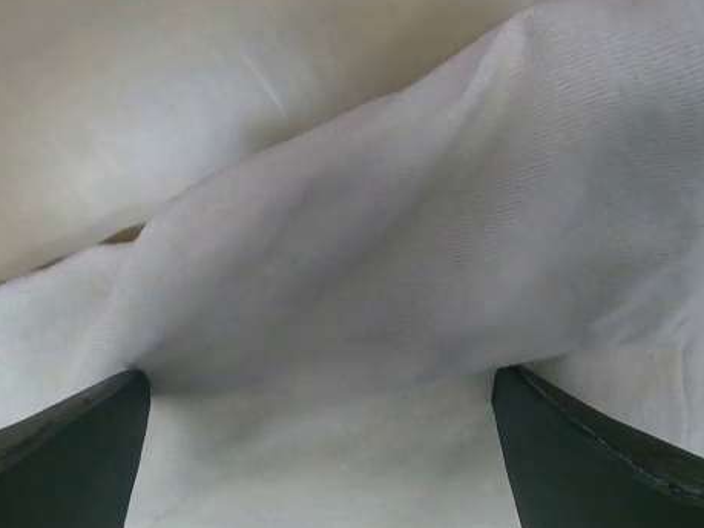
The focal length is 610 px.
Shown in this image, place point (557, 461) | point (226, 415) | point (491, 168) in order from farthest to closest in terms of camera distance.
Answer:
point (226, 415), point (491, 168), point (557, 461)

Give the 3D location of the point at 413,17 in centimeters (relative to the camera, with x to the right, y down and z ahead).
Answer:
(1.2, -5.0, 12.7)

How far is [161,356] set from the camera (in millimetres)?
149

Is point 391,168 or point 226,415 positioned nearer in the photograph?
point 391,168

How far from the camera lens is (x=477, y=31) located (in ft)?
0.41

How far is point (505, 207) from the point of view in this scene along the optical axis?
5.13 inches

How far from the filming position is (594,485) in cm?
9.1

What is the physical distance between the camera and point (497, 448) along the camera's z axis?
0.503 ft

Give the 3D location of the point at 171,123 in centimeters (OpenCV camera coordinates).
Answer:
(-4.2, -3.2, 14.0)

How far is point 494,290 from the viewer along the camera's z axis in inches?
5.26

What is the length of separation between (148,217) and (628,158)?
0.356 ft

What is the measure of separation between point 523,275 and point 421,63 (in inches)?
1.96

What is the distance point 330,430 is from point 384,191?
0.07 meters

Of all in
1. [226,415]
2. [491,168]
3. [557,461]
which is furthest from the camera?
[226,415]

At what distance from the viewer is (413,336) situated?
0.14 metres

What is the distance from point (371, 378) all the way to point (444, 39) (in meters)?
0.08

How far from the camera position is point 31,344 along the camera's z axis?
16.4 centimetres

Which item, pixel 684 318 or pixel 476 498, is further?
pixel 476 498

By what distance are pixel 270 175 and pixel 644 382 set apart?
10.0 centimetres

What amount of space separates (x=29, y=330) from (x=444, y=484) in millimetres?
120

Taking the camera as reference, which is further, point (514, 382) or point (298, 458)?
point (298, 458)

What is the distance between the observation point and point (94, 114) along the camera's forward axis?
0.466 ft

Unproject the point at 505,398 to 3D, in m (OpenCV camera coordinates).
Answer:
(0.036, 0.032, 0.141)
